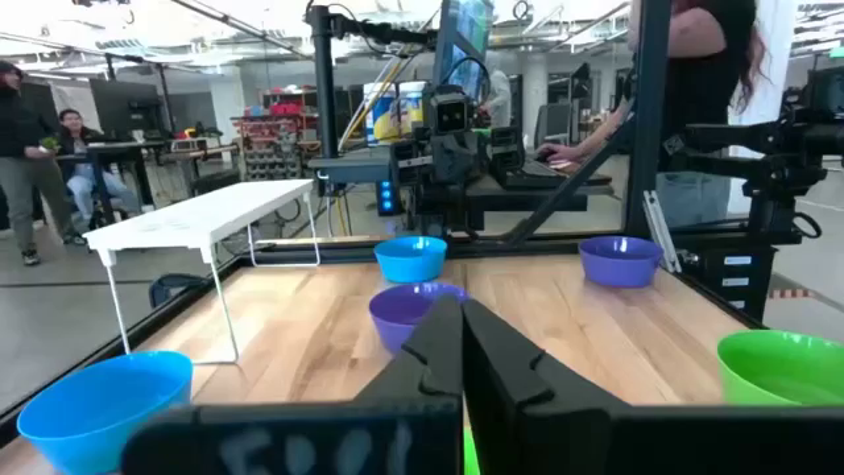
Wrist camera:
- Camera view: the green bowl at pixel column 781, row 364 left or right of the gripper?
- I'm going with right.
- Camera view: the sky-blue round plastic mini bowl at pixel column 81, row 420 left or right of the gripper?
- I'm going with left.
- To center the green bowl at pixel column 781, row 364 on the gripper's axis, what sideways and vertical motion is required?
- It's 0.291 meters right and 0.165 meters down in the gripper's frame.
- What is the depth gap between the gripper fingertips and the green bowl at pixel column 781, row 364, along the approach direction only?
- About 0.206 meters.
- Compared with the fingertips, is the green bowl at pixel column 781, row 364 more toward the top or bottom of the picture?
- The green bowl at pixel column 781, row 364 is nearer the bottom of the picture than the fingertips.
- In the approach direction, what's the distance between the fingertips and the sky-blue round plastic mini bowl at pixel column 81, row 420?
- 0.180 meters ahead.
